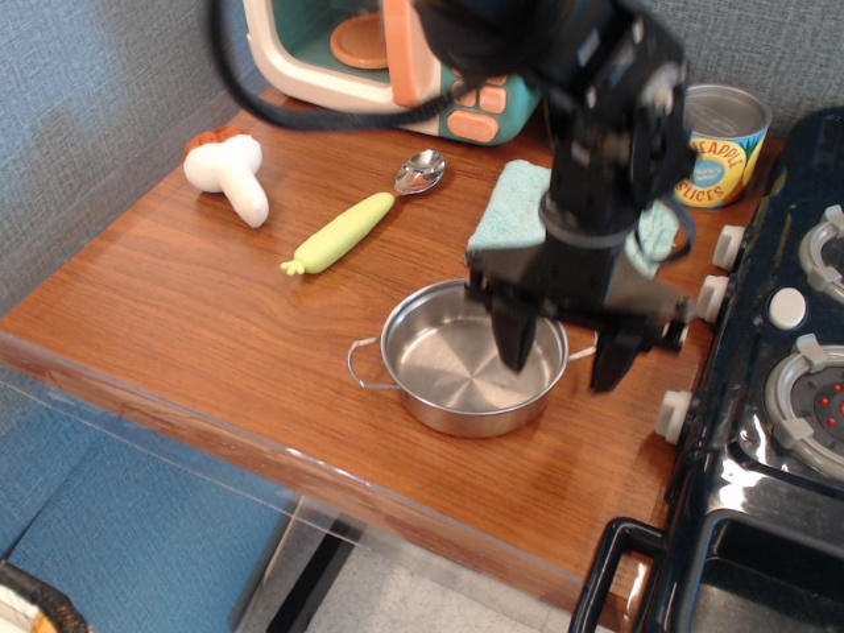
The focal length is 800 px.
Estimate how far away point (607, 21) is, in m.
0.23
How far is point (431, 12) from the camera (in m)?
0.21
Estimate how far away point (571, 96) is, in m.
0.23
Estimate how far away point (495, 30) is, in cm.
19.5
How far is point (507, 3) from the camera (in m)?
0.19
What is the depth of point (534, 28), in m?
0.20
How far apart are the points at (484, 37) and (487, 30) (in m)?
0.008
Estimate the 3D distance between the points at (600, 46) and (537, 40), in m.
0.05
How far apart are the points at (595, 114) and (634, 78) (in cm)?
1.6
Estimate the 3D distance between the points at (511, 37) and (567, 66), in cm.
4.1
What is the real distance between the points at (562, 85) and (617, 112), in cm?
2.5
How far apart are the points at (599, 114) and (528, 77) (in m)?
0.03
